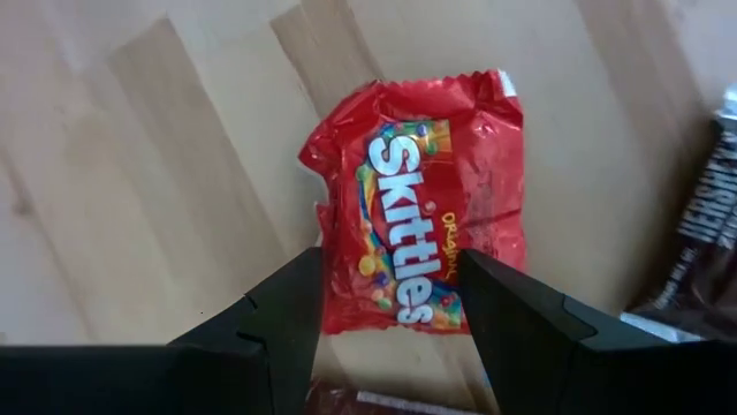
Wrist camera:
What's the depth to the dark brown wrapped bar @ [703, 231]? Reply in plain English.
Maybe 97 mm.
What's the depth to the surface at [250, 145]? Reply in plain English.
Maybe 125 mm.
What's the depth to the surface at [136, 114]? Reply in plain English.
Maybe 131 mm.
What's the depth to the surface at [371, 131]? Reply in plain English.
Maybe 106 mm.
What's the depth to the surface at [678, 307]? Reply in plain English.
Maybe 101 mm.
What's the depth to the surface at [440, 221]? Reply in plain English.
Maybe 106 mm.
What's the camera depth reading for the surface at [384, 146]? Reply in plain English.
About 106 mm from the camera.
